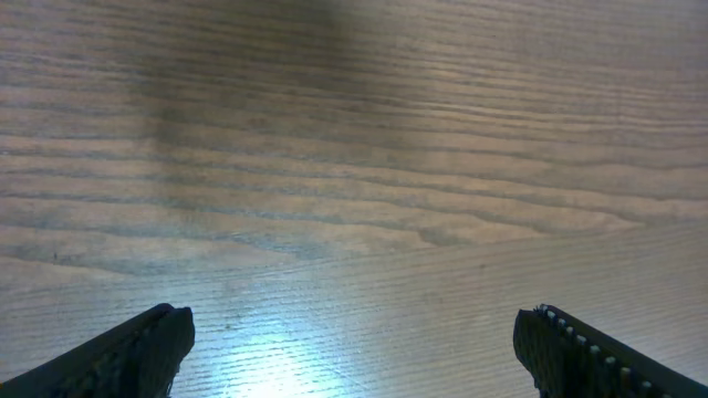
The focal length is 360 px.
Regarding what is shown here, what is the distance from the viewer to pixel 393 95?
22.3cm

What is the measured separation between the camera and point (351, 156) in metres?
0.215

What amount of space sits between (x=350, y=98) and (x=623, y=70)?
232 millimetres

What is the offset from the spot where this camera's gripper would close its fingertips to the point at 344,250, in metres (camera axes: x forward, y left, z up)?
(0.121, 0.006, 0.003)

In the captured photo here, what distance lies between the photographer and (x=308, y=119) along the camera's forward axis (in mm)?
207

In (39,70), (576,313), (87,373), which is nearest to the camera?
(87,373)

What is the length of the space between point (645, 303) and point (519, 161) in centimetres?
17.9

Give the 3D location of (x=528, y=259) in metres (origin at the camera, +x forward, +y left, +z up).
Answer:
(0.260, -0.125, -0.044)

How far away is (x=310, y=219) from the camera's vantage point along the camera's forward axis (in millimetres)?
209

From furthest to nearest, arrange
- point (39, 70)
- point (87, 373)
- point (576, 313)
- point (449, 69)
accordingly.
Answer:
point (576, 313) > point (449, 69) > point (39, 70) > point (87, 373)

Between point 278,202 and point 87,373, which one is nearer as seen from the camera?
point 87,373

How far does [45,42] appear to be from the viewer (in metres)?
0.167

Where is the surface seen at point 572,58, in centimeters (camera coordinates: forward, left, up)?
(26.7, -16.2, 10.6)

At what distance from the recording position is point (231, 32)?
0.192m

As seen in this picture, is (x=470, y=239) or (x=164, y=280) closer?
(x=164, y=280)

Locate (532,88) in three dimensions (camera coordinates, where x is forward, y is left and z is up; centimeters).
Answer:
(25.6, -12.6, 7.9)

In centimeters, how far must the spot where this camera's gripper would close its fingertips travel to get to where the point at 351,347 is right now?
13.7

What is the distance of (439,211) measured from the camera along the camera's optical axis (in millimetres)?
236

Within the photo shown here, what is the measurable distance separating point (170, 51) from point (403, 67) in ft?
0.431

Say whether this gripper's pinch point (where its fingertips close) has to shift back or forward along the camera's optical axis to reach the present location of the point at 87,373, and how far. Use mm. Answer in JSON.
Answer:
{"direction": "back", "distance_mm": 35}

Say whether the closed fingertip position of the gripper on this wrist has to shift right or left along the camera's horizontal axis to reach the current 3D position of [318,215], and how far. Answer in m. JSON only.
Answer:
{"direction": "left", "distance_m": 0.021}

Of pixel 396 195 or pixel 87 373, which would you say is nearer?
pixel 87 373

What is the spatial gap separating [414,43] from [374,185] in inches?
3.67

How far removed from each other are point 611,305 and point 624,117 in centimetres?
15.2

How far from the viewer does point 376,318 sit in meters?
0.224

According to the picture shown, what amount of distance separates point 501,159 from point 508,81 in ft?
0.180

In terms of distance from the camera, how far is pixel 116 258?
179 mm
